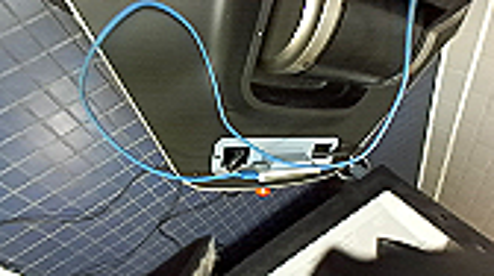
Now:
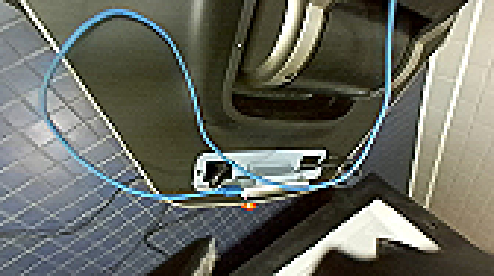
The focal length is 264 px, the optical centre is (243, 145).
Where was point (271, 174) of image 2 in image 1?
[285, 161]
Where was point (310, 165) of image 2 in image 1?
[322, 154]
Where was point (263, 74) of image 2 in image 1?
[281, 62]
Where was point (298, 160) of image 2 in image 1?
[310, 148]
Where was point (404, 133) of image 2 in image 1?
[415, 125]
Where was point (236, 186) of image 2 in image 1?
[251, 171]
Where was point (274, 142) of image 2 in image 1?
[288, 130]
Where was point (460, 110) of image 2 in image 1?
[471, 103]
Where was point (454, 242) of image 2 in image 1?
[463, 233]
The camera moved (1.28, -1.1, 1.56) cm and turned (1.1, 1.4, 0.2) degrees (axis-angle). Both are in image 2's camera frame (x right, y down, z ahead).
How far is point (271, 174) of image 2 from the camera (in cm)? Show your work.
Match in image 1: (285, 161)
Lens distortion: small
With the camera's turn undone = (285, 161) rotated by (-1.1, -1.4, -0.2) degrees = (279, 166)
Disparity in x = 279 − 271 = 8 px, too small to triangulate
Estimated depth ≈ 35.8 cm
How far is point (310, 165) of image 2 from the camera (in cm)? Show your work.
Match in image 1: (322, 154)
Lens distortion: small
With the camera's turn undone = (322, 154) rotated by (-1.1, -1.4, -0.2) degrees = (315, 159)
Disparity in y = 159 − 165 = -6 px, too small to triangulate
Estimated depth ≈ 42.0 cm
